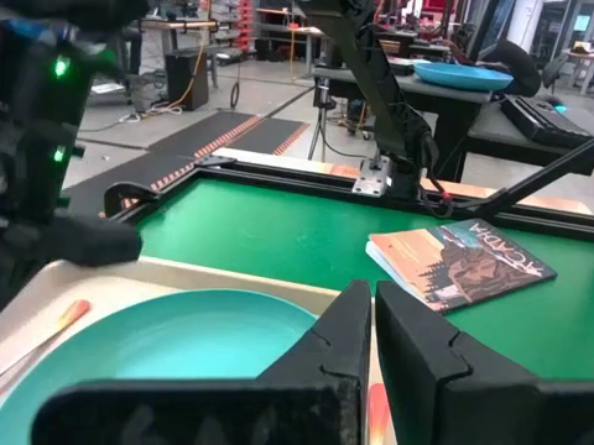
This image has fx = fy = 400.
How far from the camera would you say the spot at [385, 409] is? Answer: 12.9 in
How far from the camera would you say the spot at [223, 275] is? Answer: 17.9 in
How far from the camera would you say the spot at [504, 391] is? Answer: 1.6 in
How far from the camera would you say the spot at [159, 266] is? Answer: 18.5 in
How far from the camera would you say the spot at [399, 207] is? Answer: 26.4 in
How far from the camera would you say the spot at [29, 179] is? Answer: 11.4 in
